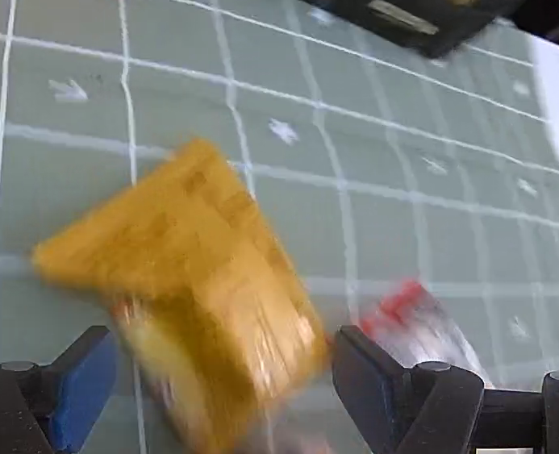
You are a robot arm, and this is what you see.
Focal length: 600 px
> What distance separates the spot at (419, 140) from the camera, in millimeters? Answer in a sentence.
The spot at (419, 140) sits about 336 mm away.
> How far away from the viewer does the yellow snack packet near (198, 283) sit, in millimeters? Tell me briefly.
182 mm, roughly.
